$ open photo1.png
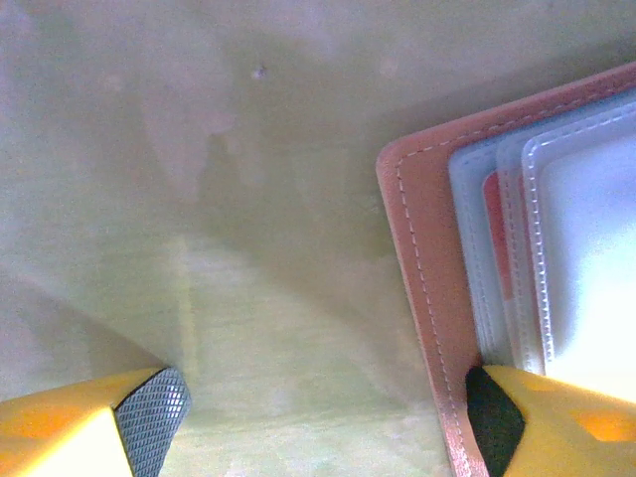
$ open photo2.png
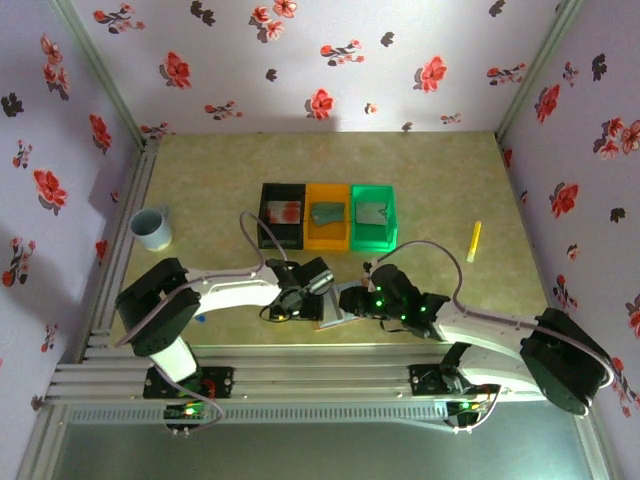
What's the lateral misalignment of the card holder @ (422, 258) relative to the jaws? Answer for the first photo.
Around 2.1 cm to the right.
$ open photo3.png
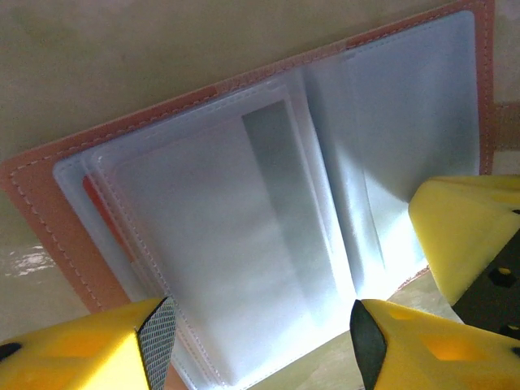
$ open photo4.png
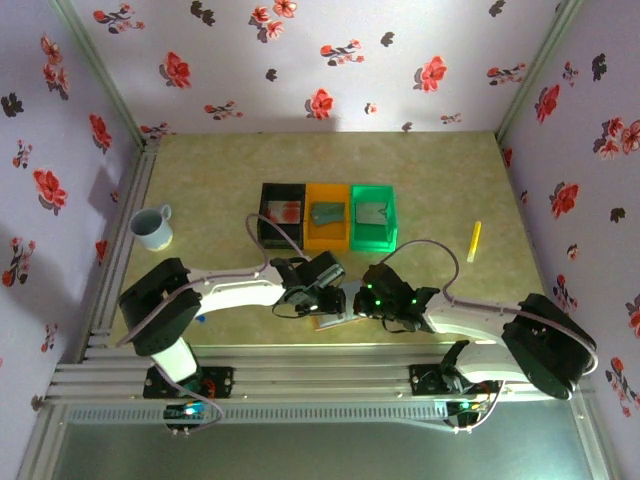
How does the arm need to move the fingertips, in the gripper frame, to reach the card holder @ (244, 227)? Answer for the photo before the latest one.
0.6 cm to the left, 1.5 cm up and 1.2 cm forward from the fingertips.
